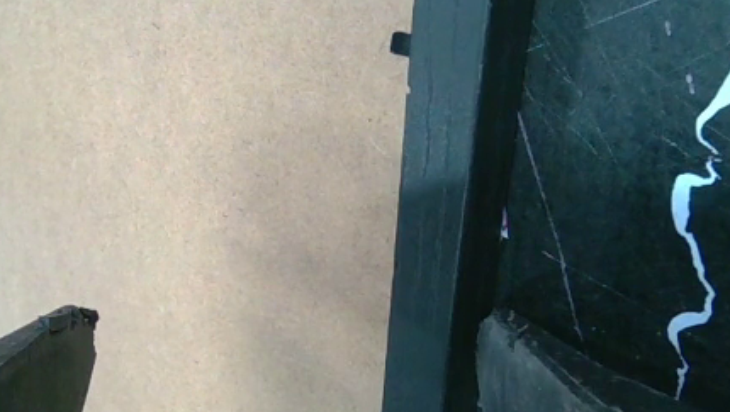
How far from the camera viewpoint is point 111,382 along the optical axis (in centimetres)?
25.6

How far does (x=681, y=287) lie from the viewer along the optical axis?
127 millimetres

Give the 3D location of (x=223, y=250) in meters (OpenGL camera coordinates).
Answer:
(-0.038, -0.012, -0.196)

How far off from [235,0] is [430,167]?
0.065 metres

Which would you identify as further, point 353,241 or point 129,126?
point 129,126

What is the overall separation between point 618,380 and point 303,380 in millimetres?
100

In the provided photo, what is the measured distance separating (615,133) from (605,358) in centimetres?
4.3

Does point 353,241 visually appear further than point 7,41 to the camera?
No

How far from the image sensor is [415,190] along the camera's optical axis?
14.8 cm

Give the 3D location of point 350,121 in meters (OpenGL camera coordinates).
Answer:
(-0.003, 0.018, -0.157)

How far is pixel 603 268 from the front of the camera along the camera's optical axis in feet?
0.444

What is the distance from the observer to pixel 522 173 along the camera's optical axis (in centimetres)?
14.1

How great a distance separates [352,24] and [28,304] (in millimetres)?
208

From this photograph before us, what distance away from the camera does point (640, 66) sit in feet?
0.401

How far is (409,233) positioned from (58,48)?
0.464 ft

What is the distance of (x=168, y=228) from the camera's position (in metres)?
0.210

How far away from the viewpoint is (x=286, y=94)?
0.167 meters

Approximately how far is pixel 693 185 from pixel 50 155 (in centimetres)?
20.4

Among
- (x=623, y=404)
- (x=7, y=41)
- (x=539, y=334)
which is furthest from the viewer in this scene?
(x=7, y=41)

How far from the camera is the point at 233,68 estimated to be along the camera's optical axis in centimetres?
17.6

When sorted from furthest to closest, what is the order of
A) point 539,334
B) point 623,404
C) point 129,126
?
point 129,126, point 539,334, point 623,404

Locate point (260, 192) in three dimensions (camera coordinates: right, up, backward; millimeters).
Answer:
(-26, 3, -181)

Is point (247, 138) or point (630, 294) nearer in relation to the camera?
point (630, 294)
